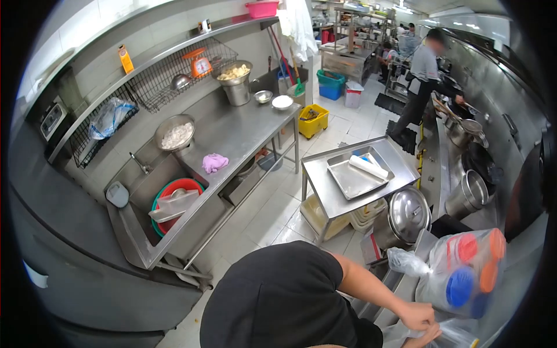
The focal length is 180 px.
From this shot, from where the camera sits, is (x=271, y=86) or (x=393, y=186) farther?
(x=271, y=86)

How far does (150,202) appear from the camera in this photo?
106.1 cm

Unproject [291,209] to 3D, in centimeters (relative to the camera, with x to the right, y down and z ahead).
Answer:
(9.7, 41.7, 174.3)

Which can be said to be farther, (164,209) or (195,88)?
(195,88)

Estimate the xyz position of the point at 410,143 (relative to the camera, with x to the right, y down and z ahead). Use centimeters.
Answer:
(188.3, -35.9, 207.5)

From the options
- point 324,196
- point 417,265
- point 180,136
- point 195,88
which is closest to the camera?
point 417,265

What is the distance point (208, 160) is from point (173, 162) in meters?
0.410

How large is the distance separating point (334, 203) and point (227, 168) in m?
0.631

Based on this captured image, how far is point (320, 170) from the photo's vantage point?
1.031 m

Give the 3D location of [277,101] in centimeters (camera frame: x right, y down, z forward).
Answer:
(-2.6, -50.4, 129.8)

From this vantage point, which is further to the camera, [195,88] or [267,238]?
[267,238]

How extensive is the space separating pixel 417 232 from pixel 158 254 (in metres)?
1.452

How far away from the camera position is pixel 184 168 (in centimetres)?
116.3

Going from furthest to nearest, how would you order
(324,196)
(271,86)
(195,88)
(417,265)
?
1. (271,86)
2. (195,88)
3. (324,196)
4. (417,265)

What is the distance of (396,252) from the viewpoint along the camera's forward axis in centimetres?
56.7

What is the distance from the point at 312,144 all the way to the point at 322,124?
0.296 meters

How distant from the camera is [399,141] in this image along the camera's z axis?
2.065 metres

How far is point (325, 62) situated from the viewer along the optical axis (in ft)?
8.350

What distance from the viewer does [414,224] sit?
0.810 metres

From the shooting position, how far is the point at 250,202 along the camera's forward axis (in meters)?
1.863

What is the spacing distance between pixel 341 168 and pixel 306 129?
121.6 centimetres

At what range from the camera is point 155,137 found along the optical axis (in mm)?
1023

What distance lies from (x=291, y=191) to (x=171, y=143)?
1236 mm
